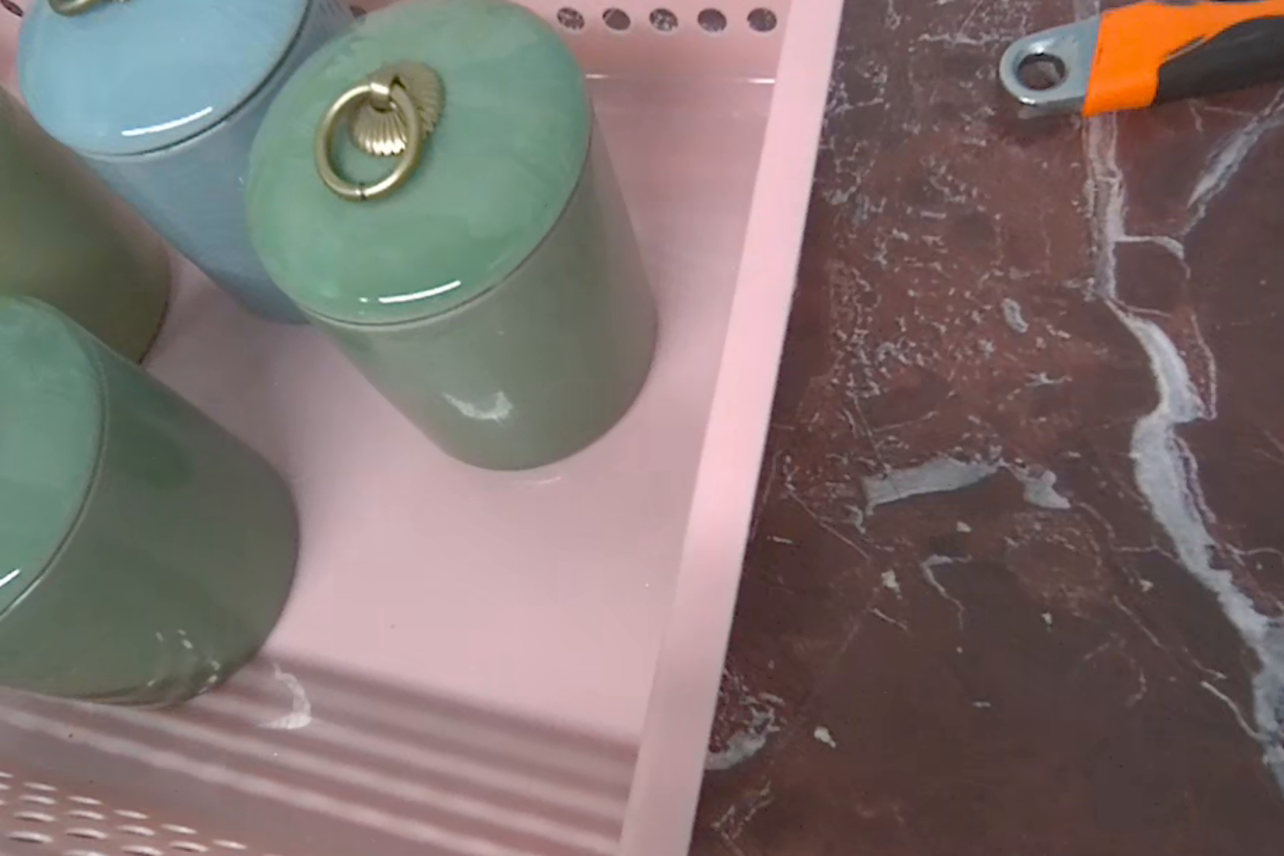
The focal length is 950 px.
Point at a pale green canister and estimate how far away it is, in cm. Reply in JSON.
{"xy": [35, 531], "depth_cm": 19.4}
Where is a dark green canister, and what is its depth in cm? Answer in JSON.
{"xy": [438, 221], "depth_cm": 19.0}
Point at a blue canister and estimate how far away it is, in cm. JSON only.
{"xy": [185, 4], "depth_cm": 22.3}
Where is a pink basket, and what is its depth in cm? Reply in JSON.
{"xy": [390, 835], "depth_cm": 24.5}
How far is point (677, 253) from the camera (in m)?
0.280
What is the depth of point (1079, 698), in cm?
22.2
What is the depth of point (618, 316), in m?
0.236
